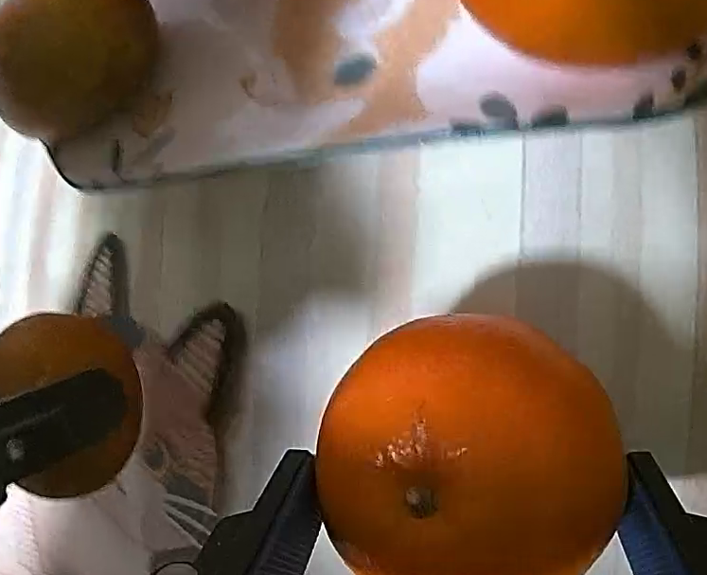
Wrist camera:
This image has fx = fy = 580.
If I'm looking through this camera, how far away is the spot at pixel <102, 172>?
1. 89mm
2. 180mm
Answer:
2
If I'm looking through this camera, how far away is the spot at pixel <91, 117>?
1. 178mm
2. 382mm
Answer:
1
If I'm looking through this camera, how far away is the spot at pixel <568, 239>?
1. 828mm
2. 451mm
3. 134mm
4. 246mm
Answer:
3
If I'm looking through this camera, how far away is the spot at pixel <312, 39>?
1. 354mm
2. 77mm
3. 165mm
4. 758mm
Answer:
3
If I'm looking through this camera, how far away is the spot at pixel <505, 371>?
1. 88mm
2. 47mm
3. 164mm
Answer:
1
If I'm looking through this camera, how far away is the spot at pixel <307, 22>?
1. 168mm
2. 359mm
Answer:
1
